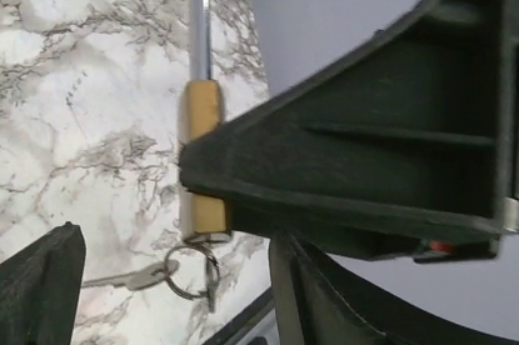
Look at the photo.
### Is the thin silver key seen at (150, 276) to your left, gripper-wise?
Yes.

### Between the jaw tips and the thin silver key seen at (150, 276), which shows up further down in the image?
The thin silver key seen at (150, 276).

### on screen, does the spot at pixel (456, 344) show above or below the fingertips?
Below.

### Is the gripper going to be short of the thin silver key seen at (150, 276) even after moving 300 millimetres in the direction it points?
No.

